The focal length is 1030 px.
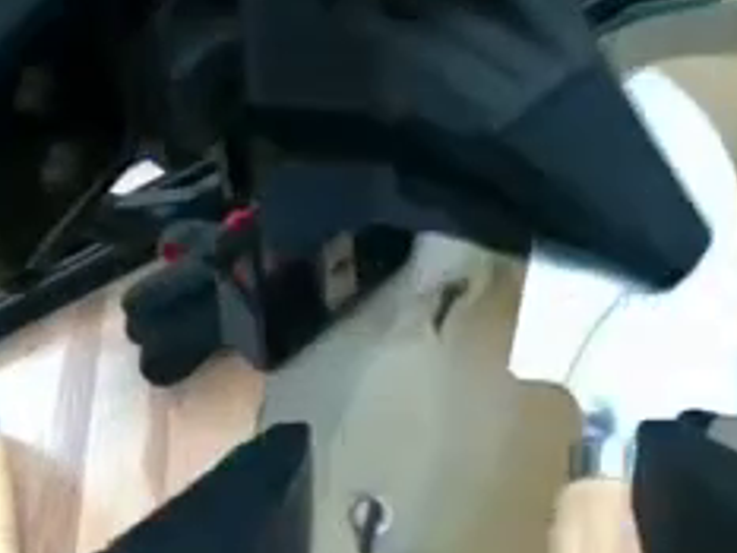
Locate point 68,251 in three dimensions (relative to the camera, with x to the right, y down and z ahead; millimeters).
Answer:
(-191, -16, 652)

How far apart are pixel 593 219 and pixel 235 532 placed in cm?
9.4

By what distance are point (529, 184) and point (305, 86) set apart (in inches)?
1.58

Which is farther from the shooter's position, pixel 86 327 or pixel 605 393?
pixel 86 327

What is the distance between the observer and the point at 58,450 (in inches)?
20.50

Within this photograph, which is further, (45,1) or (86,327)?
(86,327)

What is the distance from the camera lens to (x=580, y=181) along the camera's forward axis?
15.6 centimetres

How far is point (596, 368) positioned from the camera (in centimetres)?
14.8

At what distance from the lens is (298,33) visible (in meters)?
0.161

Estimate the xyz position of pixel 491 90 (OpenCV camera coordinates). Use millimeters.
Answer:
(19, -29, 161)

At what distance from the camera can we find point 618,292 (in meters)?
0.157

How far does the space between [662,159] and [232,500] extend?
4.05 inches

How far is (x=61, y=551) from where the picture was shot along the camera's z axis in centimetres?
45.6

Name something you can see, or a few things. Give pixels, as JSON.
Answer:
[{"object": "trowel", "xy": [612, 447]}]

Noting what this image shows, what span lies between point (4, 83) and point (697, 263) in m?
0.110

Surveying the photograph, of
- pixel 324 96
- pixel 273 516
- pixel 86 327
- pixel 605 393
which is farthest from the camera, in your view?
pixel 86 327

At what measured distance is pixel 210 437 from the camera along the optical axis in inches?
18.56

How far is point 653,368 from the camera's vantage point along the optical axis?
0.483 feet
